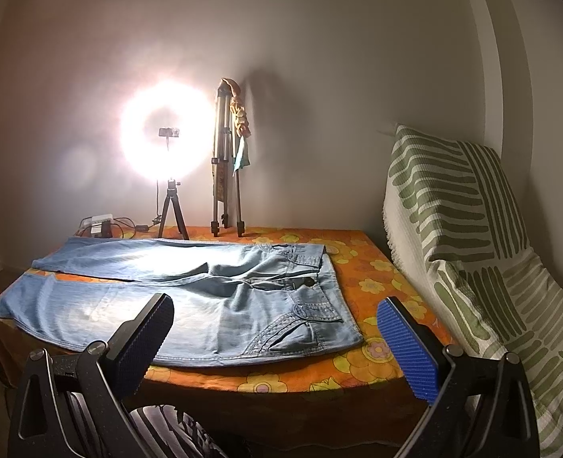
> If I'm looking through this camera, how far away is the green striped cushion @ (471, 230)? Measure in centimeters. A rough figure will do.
Roughly 60 cm
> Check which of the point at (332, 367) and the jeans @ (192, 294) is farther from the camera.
The jeans @ (192, 294)
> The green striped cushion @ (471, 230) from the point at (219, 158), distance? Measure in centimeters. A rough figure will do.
Roughly 80 cm
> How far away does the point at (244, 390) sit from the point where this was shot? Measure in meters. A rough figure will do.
Roughly 0.28 m
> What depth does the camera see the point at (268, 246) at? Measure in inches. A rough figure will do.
Roughly 27 in
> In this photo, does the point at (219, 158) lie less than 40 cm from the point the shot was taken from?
No
